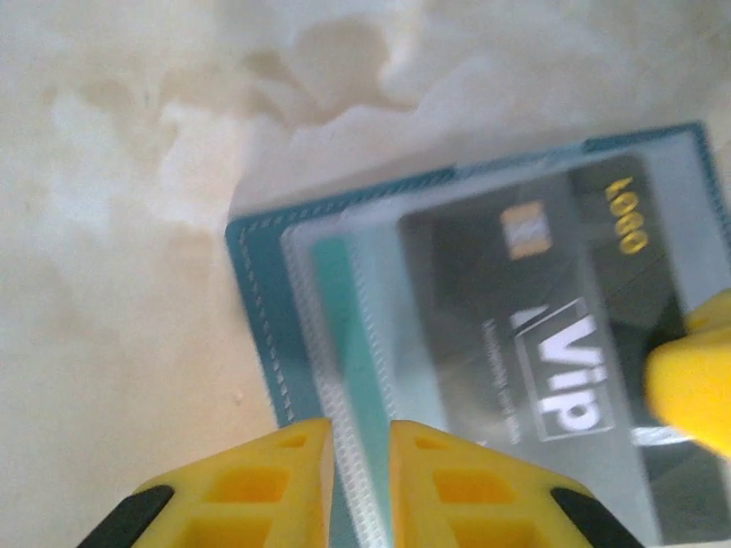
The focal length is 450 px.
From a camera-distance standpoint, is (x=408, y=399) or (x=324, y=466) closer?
(x=324, y=466)

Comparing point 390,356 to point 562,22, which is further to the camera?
point 562,22

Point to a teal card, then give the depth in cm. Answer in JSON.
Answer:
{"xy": [343, 320], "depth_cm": 10.8}

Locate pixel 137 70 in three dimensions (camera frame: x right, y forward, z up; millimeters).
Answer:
(-50, 101, 47)

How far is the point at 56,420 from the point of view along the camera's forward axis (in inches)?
3.56

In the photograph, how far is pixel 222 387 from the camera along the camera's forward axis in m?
0.101

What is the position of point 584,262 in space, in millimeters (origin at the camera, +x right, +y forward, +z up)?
(68, 134, 5)

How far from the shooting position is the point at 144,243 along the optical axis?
0.098 m

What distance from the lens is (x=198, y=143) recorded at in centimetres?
10.4

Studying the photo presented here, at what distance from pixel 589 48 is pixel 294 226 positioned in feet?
0.386

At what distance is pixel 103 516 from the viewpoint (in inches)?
3.61

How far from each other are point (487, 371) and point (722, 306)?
6.0 centimetres

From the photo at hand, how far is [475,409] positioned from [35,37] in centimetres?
13.2

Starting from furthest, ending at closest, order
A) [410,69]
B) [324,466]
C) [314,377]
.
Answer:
[410,69] > [314,377] > [324,466]

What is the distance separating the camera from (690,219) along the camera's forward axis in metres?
0.150

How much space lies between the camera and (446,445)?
78 millimetres

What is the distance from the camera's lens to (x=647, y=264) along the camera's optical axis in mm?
139
